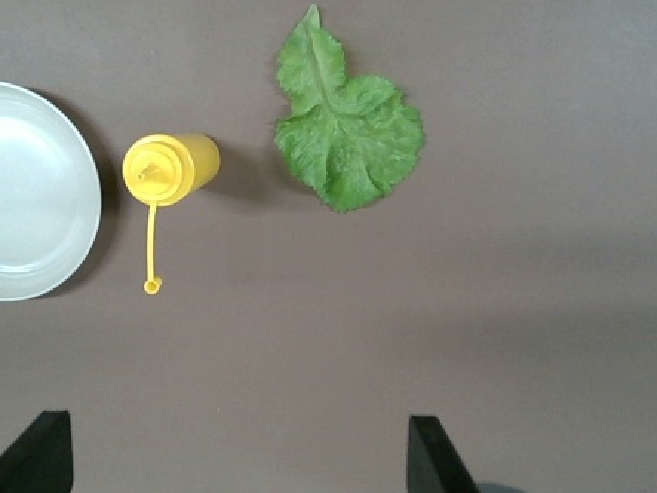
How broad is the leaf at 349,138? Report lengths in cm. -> 10.2 cm
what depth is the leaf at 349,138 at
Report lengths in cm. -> 49.1 cm
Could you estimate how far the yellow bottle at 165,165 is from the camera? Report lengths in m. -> 0.363 m
